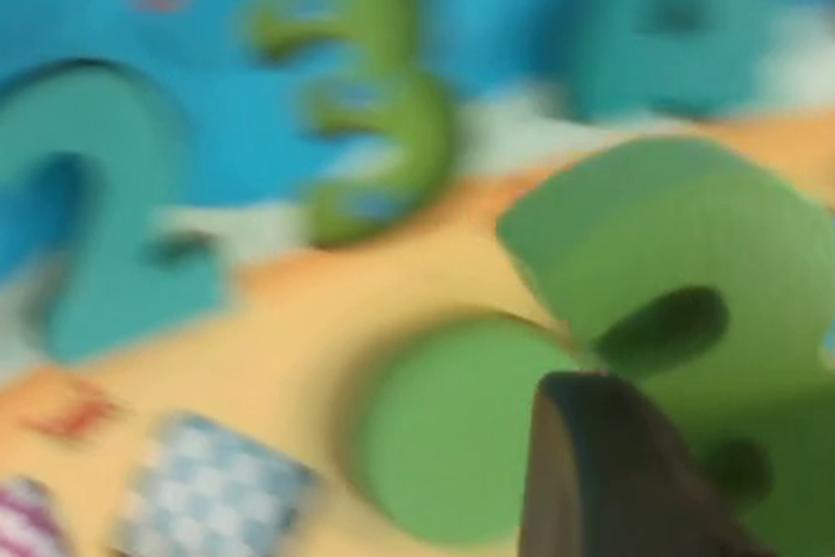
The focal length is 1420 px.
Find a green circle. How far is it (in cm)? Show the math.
Pixel: (433, 431)
Opposite edges: (410, 532), (491, 317)
Apparent size = sqrt((491 - 410)^2 + (532 - 317)^2) = 230 px
Physical size ≈ 3.5 cm
Distance = focal length * physical size / apparent size = 1420 * 3.5 / 230 = 21.6 cm
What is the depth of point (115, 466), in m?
0.217
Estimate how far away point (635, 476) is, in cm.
9.4
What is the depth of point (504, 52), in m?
0.203
